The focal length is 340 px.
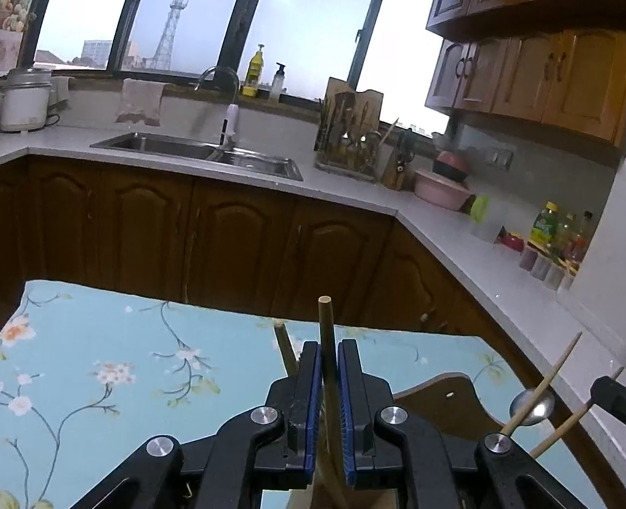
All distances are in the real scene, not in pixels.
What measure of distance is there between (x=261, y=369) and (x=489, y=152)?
159.4 centimetres

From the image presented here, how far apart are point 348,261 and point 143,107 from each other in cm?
119.7

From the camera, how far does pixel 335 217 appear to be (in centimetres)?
117.5

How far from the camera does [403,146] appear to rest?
4.778 ft

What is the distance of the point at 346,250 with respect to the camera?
1.231 meters

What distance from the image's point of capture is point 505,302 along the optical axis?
0.647 meters

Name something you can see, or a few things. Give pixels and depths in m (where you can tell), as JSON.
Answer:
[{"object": "chopstick", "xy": [327, 338]}, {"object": "spoon", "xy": [542, 409], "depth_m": 0.179}, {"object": "pale blue floral cloth", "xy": [133, 344], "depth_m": 0.363}]

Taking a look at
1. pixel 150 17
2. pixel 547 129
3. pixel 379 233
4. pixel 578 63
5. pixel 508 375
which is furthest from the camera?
pixel 150 17

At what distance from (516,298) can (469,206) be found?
36.31 inches

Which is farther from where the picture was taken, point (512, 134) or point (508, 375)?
point (512, 134)

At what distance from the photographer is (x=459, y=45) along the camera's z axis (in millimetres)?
1331

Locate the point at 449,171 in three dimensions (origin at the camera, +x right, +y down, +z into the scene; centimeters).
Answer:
(64.1, -39.6, 148.7)

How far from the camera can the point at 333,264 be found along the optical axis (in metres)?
1.248

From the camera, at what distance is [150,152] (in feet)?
3.895

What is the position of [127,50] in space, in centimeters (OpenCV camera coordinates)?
(-100.6, -109.9, 138.3)

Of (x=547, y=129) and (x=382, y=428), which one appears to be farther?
(x=547, y=129)

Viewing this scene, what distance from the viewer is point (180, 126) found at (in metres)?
1.460

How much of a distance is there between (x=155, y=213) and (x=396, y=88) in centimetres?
139.2
